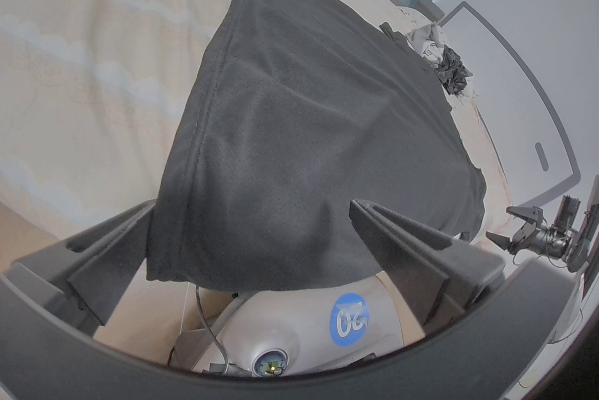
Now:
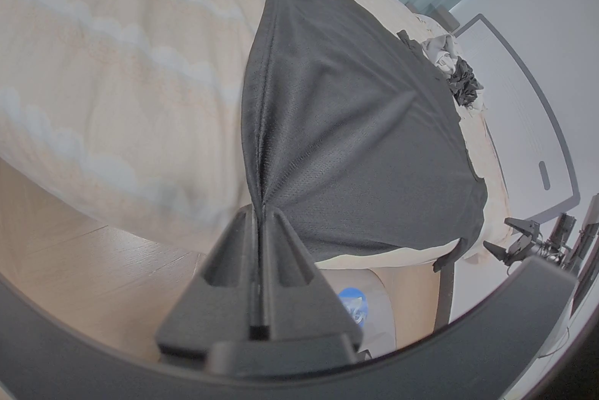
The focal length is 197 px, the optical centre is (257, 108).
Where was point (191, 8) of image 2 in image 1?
[142, 17]
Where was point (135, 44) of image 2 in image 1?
[79, 63]
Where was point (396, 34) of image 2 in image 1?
[379, 26]
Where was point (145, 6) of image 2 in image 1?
[93, 20]
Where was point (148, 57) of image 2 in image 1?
[91, 76]
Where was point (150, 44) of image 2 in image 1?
[93, 61]
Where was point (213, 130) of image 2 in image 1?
[158, 151]
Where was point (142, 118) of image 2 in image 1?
[83, 143]
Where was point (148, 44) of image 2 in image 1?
[92, 62]
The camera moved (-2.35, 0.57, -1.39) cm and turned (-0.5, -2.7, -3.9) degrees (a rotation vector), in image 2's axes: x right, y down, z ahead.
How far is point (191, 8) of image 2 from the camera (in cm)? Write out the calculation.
Same point in image 1: (142, 17)
Lens distortion: too large to triangulate
Depth ≈ 15.0 cm
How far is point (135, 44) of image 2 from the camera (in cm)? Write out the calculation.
Same point in image 1: (79, 63)
Lens distortion: too large to triangulate
Depth ≈ 11.1 cm
